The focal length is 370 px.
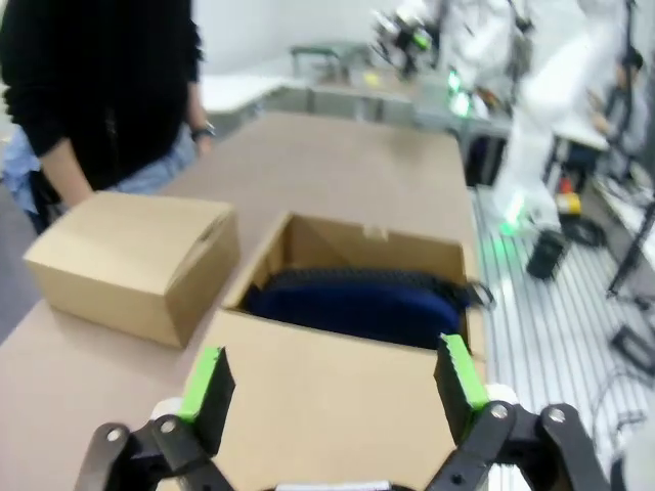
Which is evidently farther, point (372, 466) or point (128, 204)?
point (128, 204)

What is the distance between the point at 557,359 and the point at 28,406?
0.781m

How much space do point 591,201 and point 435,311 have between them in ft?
9.602

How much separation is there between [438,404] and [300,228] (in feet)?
0.939

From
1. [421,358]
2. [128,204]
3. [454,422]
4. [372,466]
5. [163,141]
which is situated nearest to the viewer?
[454,422]

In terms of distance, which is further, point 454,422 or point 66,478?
point 66,478

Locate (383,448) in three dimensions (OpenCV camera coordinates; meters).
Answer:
(0.042, 0.147, 0.247)

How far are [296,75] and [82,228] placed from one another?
6.003 feet

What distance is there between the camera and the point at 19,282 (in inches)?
54.97

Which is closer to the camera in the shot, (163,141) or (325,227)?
(325,227)

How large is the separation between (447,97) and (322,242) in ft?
6.710

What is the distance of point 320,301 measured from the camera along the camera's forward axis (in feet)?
1.148

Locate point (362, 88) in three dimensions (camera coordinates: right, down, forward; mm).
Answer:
(187, -857, 1826)

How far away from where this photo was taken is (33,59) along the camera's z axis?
0.397 m

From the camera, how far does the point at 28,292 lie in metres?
1.357

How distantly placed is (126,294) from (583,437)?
38.2 cm

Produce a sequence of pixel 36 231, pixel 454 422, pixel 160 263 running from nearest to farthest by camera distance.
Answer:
pixel 454 422 < pixel 160 263 < pixel 36 231

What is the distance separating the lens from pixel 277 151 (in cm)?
83.0

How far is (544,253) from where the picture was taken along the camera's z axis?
2.277 feet

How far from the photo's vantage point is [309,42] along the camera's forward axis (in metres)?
3.070

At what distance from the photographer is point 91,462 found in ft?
0.231

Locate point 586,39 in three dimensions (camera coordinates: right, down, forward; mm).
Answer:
(592, -483, 594)

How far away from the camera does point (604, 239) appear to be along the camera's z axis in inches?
33.07
